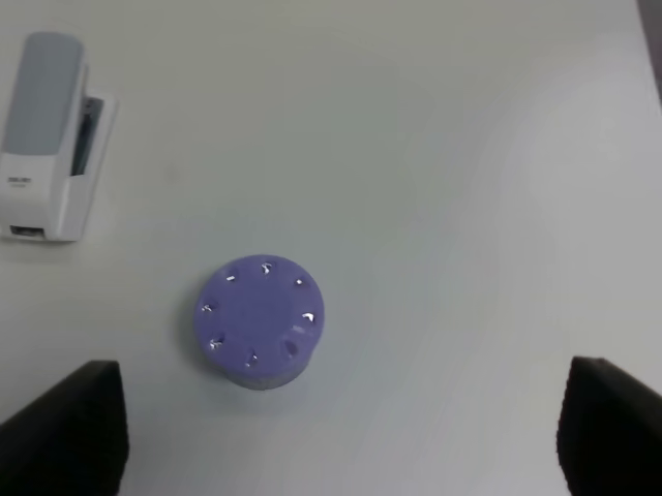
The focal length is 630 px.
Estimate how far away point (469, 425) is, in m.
0.398
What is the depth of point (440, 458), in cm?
38.7
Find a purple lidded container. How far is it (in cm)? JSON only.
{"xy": [259, 321], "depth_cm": 36.0}
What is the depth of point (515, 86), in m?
0.531
